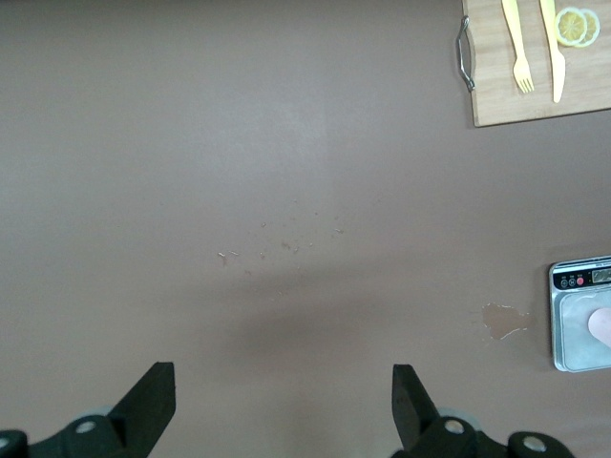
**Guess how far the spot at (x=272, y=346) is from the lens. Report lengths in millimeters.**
about 657 mm

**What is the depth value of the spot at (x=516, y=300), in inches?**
about 26.2 in

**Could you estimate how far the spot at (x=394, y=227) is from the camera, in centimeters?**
about 63.9 cm

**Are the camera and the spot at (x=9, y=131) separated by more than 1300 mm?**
no

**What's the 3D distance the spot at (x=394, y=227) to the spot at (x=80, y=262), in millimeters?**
about 538 mm

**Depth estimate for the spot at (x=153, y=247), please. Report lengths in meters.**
about 0.625 m

